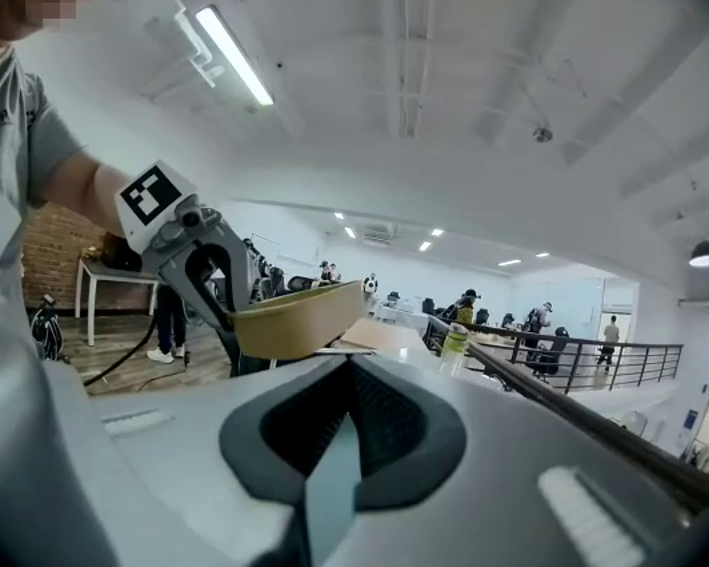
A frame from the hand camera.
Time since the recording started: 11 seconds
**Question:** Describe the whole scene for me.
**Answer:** A person in a grey shirt is using a grey gripper with a black-and-white marker on it to hold a yellowish-tan container, while the gripper nearest the camera grips a flat, pale object. A clear bottle with some green on it stands near a dark metal railing. Several other people are in the bright room behind, which has ceiling lights and a brick wall on the left.

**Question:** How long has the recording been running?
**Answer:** 11 seconds

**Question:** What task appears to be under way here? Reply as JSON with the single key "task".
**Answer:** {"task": "handling a container with a hand-held gripper while a second gripper holds a flat, pale tool"}

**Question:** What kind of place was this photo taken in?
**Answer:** A large, white-walled indoor workspace

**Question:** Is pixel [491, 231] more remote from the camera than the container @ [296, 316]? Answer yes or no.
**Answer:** yes

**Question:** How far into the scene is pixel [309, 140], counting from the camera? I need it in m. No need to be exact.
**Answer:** 2.7 m

